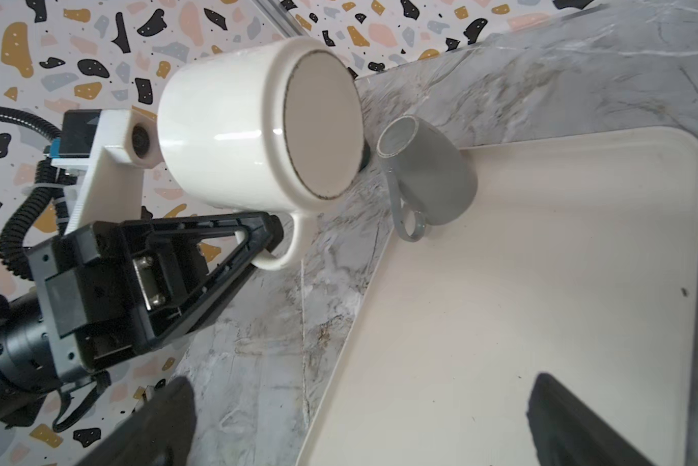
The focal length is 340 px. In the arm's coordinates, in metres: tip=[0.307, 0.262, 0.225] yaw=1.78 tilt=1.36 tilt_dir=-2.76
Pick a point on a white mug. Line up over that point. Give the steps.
White mug: at (259, 122)
Going straight down, the gripper lands: below the image
Offset right in the image: about -0.017 m
Offset up in the image: about 0.087 m
Image right, in the arm's axes = (cos(yaw), sin(yaw)) = (cos(1.78), sin(1.78)) = (-0.208, 0.978)
Image up, in the arm's axes = (-sin(yaw), cos(yaw)) = (-0.978, -0.208)
Move = offset right * image right + offset up * image up = -0.017 * (-0.208, 0.978) + 0.087 * (-0.978, -0.208) = (-0.082, -0.035) m
New position = tip + move = (0.307, 0.262) + (-0.082, -0.035) = (0.225, 0.227) m
Distance to move = sqrt((-0.082)^2 + (-0.035)^2) = 0.089 m
Lined up already (within 0.02 m)? 0.089 >= 0.02, so no
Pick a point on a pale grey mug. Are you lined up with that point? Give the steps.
Pale grey mug: at (432, 179)
Going straight down, the gripper lands: below the image
Offset right in the image: about -0.020 m
Offset up in the image: about 0.231 m
Image right, in the arm's axes = (cos(yaw), sin(yaw)) = (cos(1.78), sin(1.78)) = (-0.208, 0.978)
Image up, in the arm's axes = (-sin(yaw), cos(yaw)) = (-0.978, -0.208)
Move = offset right * image right + offset up * image up = -0.020 * (-0.208, 0.978) + 0.231 * (-0.978, -0.208) = (-0.222, -0.068) m
New position = tip + move = (0.307, 0.262) + (-0.222, -0.068) = (0.085, 0.194) m
Distance to move = sqrt((-0.222)^2 + (-0.068)^2) = 0.232 m
Lined up (within 0.02 m)? 0.232 >= 0.02, so no
